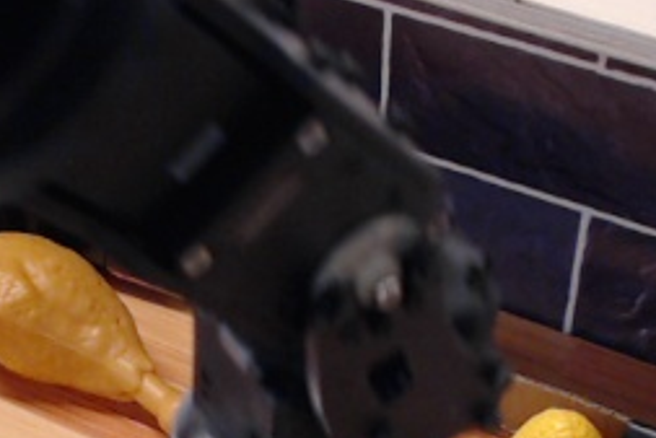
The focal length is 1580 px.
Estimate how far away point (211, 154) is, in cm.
20.9
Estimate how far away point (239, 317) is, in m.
0.225
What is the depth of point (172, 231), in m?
0.210
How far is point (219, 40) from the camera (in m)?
0.191
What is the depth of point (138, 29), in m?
0.165
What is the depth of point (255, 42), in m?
0.195
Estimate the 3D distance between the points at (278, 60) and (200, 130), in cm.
1.3
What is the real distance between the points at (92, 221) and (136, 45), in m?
0.040
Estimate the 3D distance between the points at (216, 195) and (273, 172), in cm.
0.8
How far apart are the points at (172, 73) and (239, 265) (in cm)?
3.4
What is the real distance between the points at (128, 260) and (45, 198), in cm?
1.5
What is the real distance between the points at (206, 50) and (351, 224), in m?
0.041
